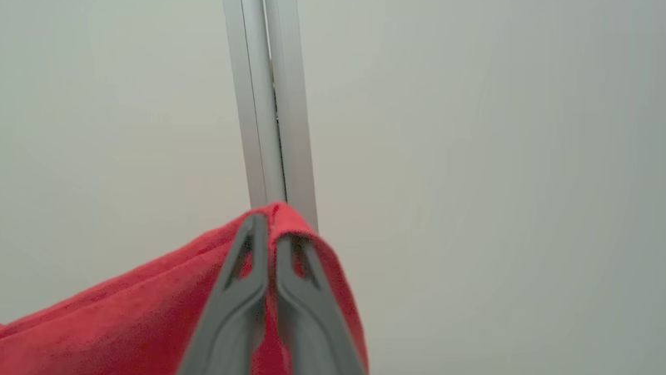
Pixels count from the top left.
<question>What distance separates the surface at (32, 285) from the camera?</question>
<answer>0.482 metres</answer>
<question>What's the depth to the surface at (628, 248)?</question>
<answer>0.394 metres</answer>
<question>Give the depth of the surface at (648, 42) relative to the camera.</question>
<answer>0.364 metres</answer>
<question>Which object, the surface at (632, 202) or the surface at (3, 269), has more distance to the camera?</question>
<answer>the surface at (3, 269)</answer>
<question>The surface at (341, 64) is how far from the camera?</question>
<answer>0.398 metres</answer>
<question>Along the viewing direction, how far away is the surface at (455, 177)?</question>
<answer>0.402 metres</answer>
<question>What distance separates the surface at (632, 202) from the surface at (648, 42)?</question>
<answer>0.134 metres</answer>
